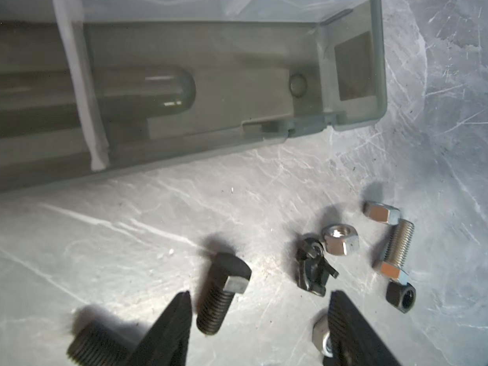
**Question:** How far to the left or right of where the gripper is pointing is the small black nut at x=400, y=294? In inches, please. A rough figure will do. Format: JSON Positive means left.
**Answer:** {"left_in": -5}

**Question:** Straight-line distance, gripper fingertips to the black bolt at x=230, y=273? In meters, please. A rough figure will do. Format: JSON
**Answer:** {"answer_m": 0.06}

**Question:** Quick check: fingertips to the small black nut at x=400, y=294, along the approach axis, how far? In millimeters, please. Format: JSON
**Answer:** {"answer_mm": 97}

